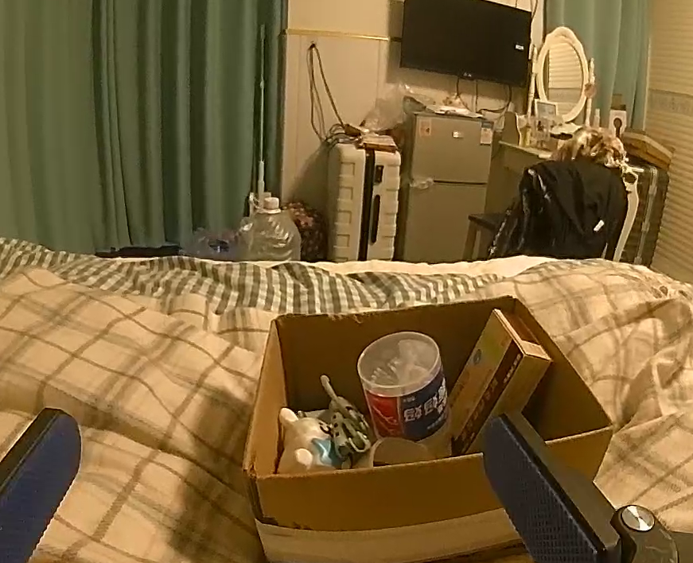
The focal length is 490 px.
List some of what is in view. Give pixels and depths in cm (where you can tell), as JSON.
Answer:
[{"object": "water jug", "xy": [272, 236]}, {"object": "plaid blanket", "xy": [109, 367], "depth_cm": 35.9}, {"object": "tall brown carton", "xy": [499, 379], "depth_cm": 35.2}, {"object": "open cardboard box", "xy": [379, 506], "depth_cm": 24.5}]

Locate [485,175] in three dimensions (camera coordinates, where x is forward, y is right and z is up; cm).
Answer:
(219.0, 65.8, 48.7)

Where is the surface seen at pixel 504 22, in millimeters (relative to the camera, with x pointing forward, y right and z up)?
(2214, 868, 1331)

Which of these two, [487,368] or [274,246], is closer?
[487,368]

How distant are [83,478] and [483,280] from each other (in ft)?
1.799

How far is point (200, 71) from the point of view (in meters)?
2.140

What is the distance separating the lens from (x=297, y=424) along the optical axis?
33.9 centimetres

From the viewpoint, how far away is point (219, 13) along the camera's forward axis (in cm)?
205.2

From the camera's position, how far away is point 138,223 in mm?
2346

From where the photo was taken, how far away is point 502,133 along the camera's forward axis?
2.383 meters

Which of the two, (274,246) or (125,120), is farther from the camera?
(125,120)

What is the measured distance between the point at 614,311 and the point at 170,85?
7.335 ft

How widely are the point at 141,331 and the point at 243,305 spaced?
0.445 feet

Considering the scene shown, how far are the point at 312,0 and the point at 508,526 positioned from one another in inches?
93.70

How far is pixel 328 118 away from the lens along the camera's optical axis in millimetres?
2319

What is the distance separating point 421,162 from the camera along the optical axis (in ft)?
6.856

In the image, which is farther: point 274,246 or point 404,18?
point 404,18

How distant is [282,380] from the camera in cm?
40.4
